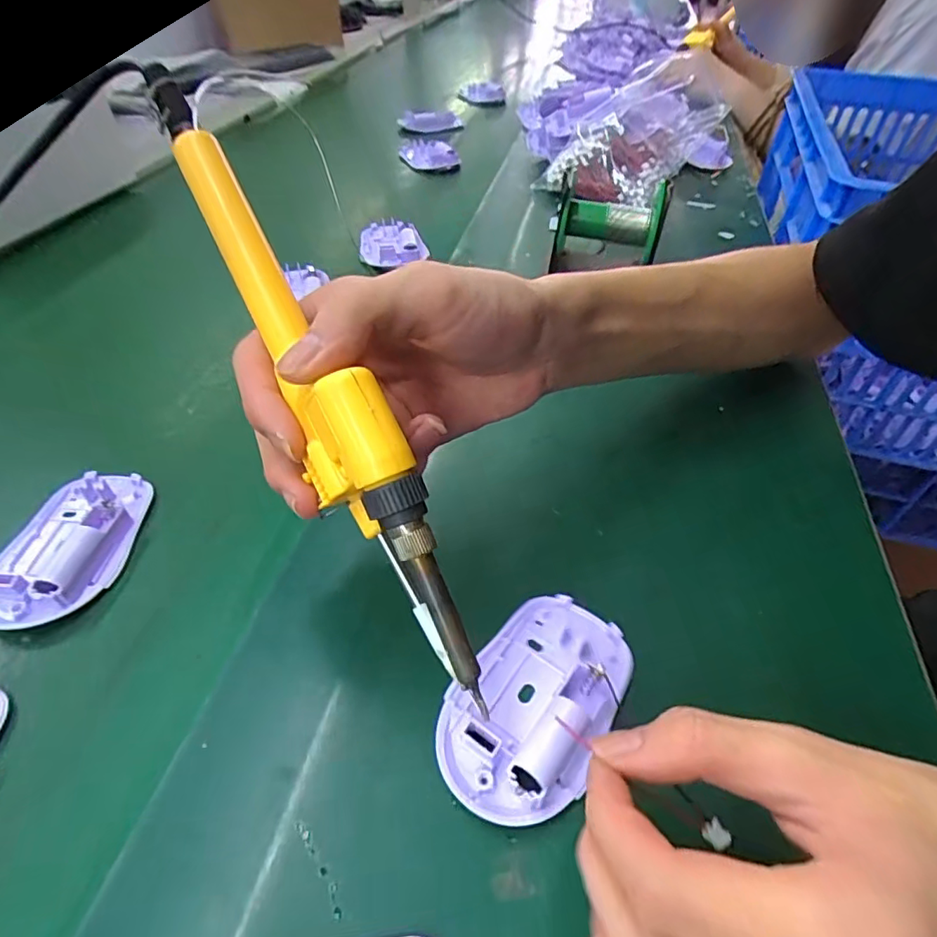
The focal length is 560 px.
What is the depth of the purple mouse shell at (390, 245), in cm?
52.8
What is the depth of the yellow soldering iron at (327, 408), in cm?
17.8
